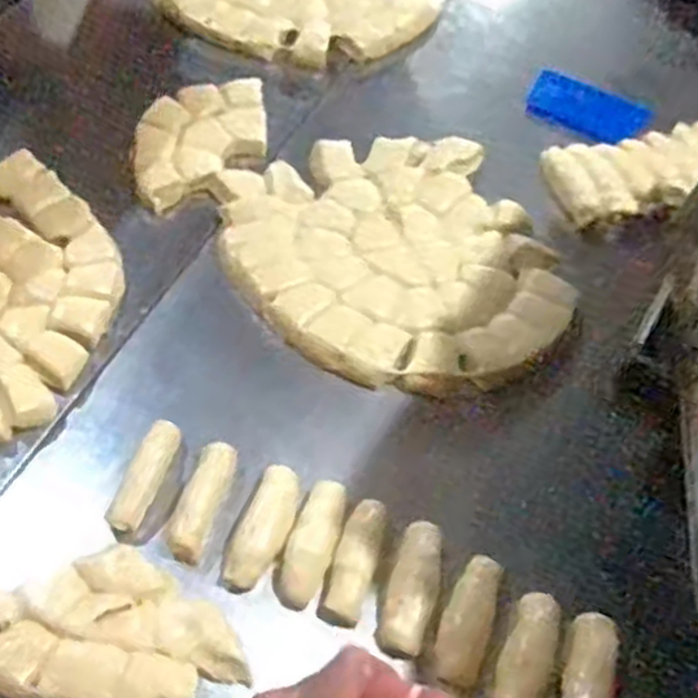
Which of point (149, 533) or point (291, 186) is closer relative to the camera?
point (149, 533)

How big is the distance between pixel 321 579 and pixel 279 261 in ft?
1.07

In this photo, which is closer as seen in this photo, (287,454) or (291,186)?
(287,454)

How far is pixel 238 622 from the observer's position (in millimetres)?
610

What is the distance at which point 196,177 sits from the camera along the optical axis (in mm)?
888

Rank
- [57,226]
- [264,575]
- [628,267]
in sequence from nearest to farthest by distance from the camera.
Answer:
[264,575] → [57,226] → [628,267]

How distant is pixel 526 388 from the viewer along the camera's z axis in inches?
29.90

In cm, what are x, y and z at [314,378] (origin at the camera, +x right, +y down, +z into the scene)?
(-3.3, 2.9, 76.0)

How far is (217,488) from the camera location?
661mm

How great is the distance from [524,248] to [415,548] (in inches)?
13.23

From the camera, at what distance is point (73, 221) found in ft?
2.72

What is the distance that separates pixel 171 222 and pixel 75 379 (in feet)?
0.69

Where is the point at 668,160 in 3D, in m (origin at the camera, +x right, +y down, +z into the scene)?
(0.314, -0.183, 0.972)

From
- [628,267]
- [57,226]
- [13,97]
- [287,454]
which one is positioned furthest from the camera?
[13,97]

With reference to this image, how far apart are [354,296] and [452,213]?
0.470ft

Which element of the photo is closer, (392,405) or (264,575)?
(264,575)

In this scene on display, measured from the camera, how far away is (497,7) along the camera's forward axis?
1.24m

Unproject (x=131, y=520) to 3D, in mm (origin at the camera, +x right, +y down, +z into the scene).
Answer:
(-172, 137, 636)

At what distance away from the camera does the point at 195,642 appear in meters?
0.59

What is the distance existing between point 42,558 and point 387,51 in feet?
2.48

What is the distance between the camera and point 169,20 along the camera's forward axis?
1.09 m

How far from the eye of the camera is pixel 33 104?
41.69 inches

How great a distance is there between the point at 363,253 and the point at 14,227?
0.35 metres
